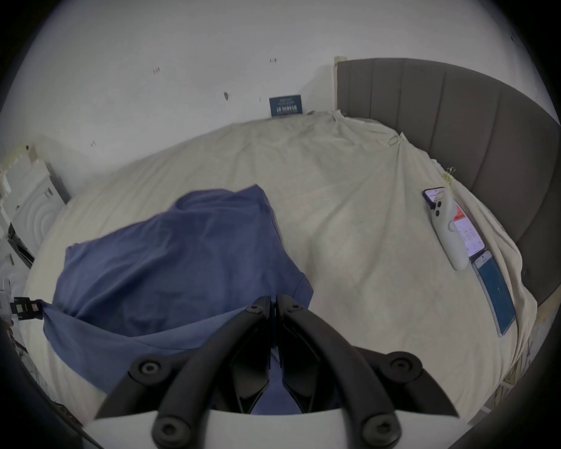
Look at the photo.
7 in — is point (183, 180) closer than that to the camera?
no
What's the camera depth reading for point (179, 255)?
Looks like 8.9 in.
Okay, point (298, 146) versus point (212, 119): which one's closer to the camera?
Point (298, 146) is in front.
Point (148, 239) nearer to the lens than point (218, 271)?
no
